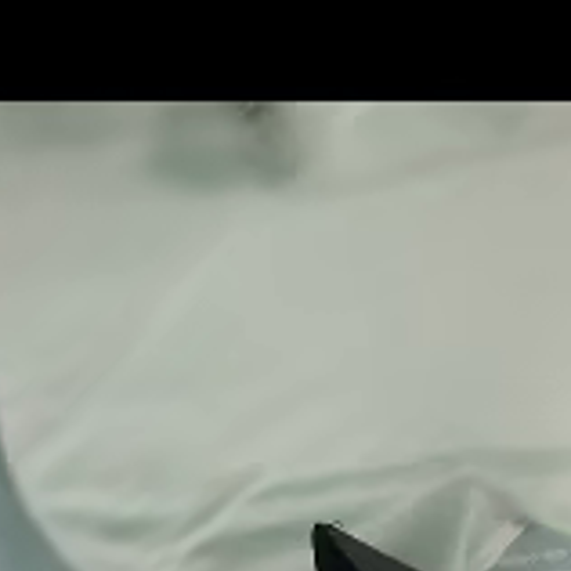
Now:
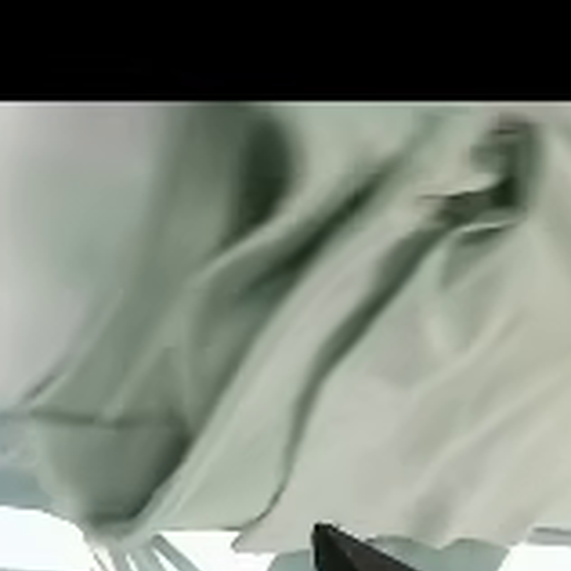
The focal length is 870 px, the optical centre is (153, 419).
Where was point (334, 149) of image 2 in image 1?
out of view
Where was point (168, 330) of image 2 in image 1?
out of view
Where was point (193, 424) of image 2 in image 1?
out of view
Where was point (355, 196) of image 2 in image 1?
out of view
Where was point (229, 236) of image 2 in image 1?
out of view
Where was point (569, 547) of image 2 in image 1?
out of view
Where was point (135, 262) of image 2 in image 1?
out of view
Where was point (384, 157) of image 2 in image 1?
out of view
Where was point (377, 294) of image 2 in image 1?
out of view
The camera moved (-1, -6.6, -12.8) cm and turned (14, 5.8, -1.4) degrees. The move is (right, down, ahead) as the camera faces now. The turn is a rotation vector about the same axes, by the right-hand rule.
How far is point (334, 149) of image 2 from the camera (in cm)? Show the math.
Same point in image 1: out of view, so can't triangulate
Depth by eye ≈ 26.7 cm
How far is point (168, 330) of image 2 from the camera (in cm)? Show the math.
Same point in image 1: out of view, so can't triangulate
Depth by eye ≈ 27.6 cm
